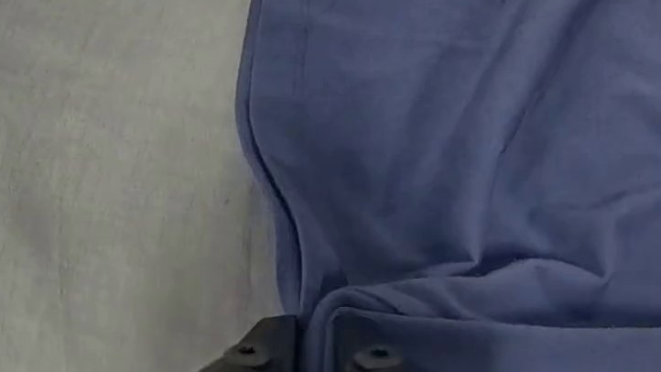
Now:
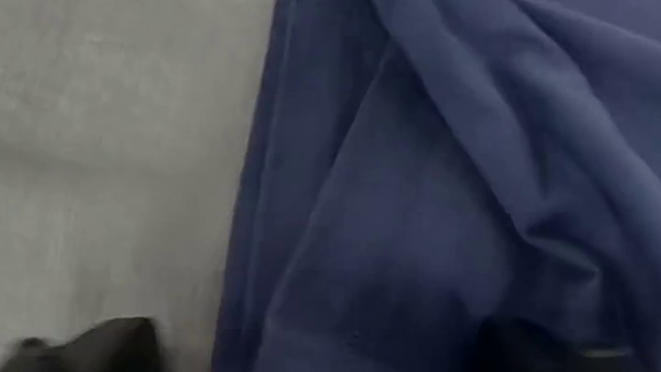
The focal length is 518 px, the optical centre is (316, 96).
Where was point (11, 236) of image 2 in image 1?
out of view
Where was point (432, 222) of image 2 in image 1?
out of view
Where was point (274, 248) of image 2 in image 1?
out of view
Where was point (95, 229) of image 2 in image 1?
out of view
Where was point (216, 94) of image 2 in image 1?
out of view
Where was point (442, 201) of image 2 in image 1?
out of view
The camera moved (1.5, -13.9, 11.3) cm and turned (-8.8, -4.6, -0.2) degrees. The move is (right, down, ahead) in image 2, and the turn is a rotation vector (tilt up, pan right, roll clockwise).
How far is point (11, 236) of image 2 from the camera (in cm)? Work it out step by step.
Match in image 1: out of view, so can't triangulate
Estimated depth ≈ 11.5 cm
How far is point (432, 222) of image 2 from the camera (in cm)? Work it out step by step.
Match in image 1: out of view, so can't triangulate
Estimated depth ≈ 11.8 cm
